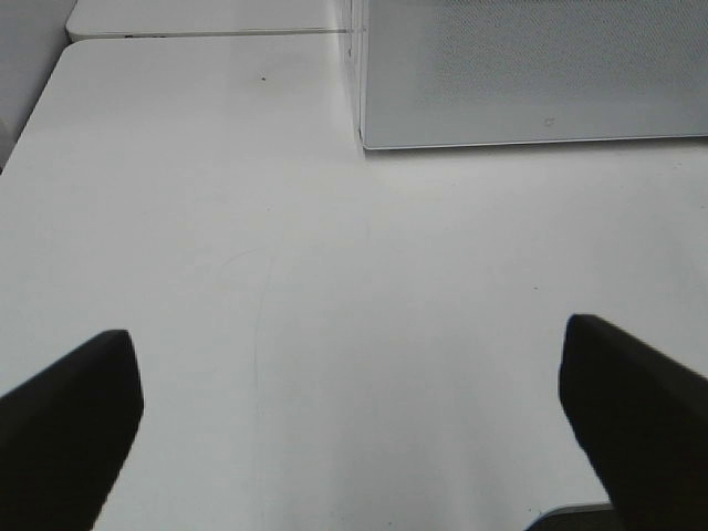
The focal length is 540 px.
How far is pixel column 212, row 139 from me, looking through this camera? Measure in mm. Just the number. 585
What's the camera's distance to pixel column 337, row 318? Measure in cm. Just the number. 43.1
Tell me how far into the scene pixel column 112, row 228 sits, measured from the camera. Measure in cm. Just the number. 49.9
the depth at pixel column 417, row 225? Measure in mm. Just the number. 495
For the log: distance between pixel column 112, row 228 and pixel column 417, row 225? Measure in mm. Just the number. 277
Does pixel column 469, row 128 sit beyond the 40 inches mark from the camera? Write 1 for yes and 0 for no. 0
